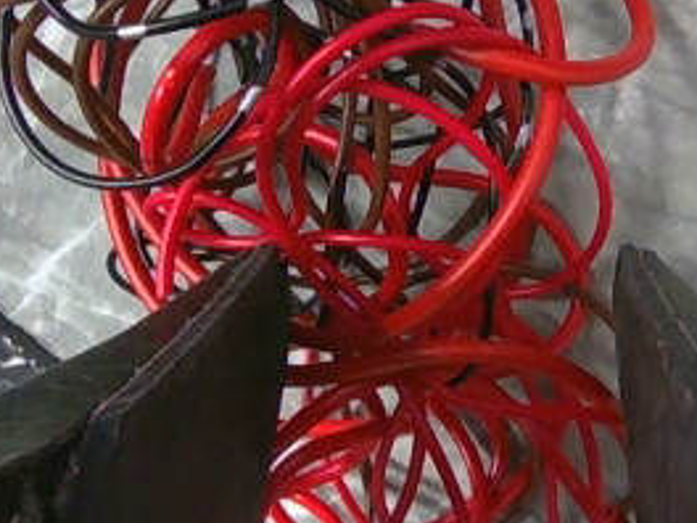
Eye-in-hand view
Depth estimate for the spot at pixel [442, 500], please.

Around 0.180 meters.

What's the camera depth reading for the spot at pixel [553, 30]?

Around 0.135 meters.

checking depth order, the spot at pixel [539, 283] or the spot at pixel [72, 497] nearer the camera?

The spot at pixel [72, 497].

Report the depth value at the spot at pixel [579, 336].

Around 0.161 meters.

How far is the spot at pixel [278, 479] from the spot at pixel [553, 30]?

Around 0.080 meters.

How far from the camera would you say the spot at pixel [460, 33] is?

Around 0.131 meters.

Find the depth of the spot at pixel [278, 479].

Around 0.166 meters.

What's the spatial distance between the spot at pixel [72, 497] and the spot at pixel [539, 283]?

Around 0.095 meters.

